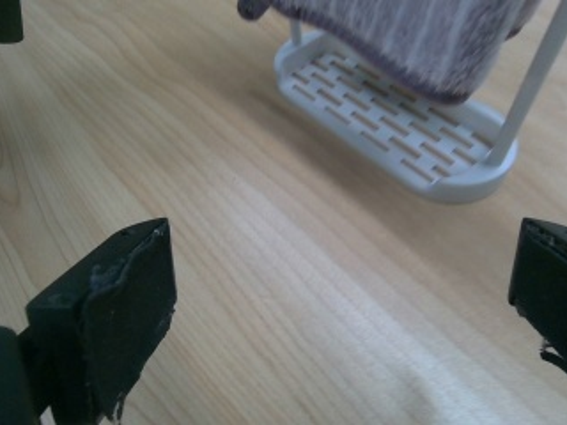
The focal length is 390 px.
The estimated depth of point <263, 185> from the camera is 22 cm.
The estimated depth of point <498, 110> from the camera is 23 cm.
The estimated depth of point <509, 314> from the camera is 16 cm.
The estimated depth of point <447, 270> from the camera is 18 cm.
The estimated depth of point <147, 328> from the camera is 8 cm.
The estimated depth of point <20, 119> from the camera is 29 cm.
